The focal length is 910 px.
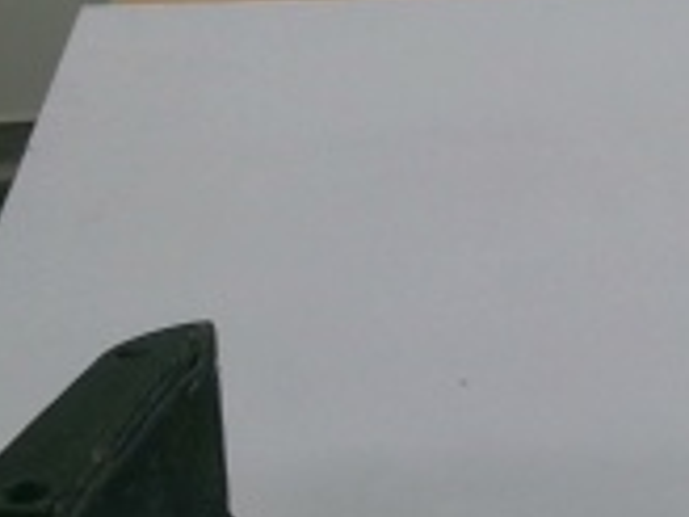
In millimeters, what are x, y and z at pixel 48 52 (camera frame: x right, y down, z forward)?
(-439, -307, 1449)

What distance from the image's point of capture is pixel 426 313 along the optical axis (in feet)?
0.749

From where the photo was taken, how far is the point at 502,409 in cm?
20.0

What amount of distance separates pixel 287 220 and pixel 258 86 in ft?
0.300

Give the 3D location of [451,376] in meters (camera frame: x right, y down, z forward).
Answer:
(0.025, 0.027, 0.209)

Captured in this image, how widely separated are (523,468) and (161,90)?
0.212 m

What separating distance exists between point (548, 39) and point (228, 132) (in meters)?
0.141

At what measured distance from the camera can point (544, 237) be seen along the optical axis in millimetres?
255

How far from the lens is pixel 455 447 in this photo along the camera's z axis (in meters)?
0.191

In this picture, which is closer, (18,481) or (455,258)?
(18,481)

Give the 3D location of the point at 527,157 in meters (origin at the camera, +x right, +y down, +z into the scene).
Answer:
(0.059, -0.032, 0.291)

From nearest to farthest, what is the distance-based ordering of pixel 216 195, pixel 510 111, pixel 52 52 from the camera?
pixel 216 195 < pixel 510 111 < pixel 52 52

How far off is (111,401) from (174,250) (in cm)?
17.8

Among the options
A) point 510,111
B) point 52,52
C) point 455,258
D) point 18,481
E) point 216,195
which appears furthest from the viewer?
point 52,52

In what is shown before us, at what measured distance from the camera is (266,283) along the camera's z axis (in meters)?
0.241

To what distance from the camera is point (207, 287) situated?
0.241m

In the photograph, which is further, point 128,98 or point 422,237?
point 128,98

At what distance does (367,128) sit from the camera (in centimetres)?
31.2

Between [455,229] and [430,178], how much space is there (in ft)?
0.096

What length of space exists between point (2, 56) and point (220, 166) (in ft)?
4.192

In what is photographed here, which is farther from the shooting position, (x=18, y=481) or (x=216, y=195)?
(x=216, y=195)

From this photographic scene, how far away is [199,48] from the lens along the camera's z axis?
1.213 ft

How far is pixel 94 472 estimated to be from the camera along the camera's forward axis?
7.1cm
